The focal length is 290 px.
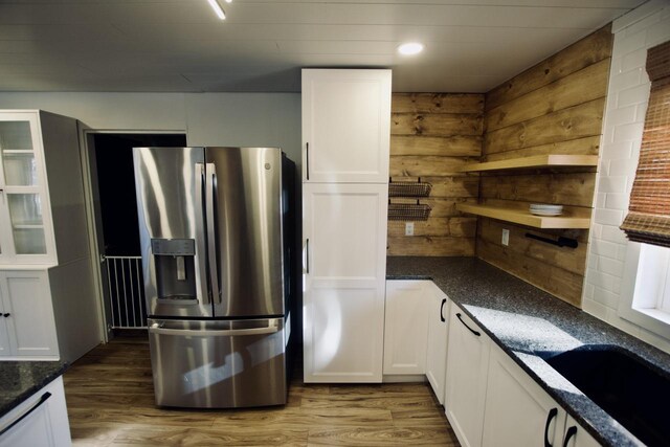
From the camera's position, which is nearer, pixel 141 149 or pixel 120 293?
pixel 141 149

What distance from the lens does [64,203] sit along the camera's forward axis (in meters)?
2.45

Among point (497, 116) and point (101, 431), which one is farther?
point (497, 116)

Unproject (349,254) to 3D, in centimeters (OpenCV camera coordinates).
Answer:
(10, 22, 204)

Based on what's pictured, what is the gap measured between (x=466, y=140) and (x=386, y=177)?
1.02 metres

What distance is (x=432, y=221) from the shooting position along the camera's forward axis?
2.57 metres

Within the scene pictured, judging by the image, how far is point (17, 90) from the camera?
8.36 feet

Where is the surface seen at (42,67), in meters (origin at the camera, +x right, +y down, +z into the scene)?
(-2.02, -1.08, 2.00)

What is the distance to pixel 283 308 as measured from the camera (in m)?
1.94

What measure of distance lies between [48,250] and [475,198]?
11.8ft

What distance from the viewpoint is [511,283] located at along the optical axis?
76.9 inches

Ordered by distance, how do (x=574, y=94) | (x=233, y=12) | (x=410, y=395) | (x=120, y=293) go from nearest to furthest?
(x=233, y=12) → (x=574, y=94) → (x=410, y=395) → (x=120, y=293)

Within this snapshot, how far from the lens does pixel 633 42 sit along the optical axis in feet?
4.20

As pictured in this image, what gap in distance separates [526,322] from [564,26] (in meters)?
1.44

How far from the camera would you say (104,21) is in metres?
1.41

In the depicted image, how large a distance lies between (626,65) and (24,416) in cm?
267

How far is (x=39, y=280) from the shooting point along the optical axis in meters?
2.30

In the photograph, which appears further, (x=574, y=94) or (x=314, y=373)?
(x=314, y=373)

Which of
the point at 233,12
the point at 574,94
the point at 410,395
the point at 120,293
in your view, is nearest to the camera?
the point at 233,12

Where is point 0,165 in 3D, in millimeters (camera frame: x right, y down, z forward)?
(-2585, -445, 2244)

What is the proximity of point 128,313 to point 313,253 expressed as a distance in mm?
2407

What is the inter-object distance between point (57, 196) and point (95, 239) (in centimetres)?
52

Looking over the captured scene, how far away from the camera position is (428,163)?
2.51m
